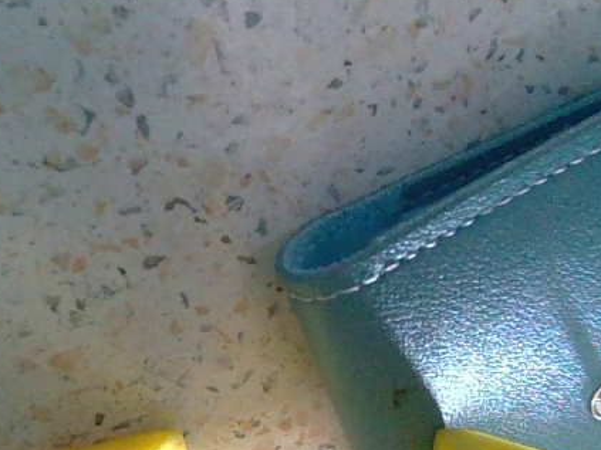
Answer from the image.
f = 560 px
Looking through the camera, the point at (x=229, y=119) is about 7.4 centimetres away.
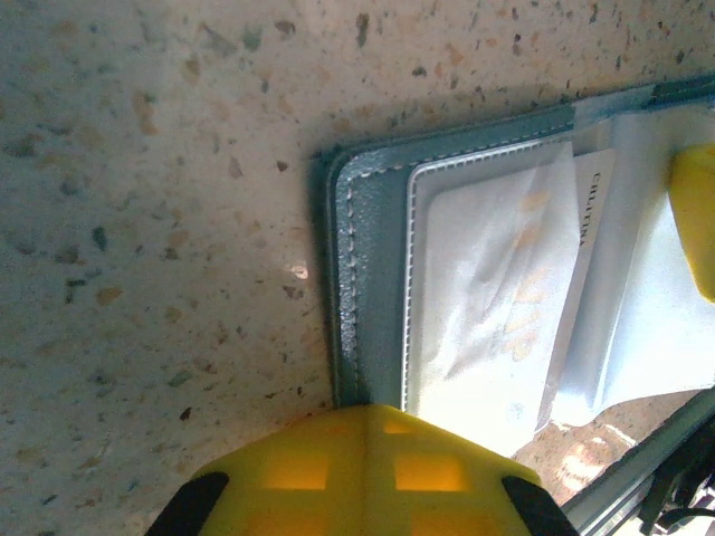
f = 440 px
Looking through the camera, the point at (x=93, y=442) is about 6.2 centimetres away.
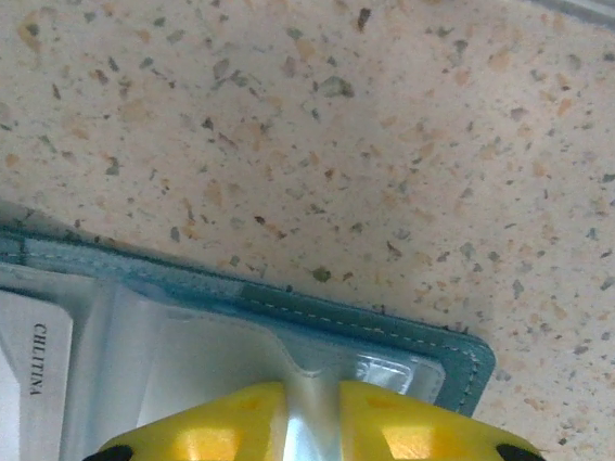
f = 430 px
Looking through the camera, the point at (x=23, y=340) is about 8.6 centimetres away.
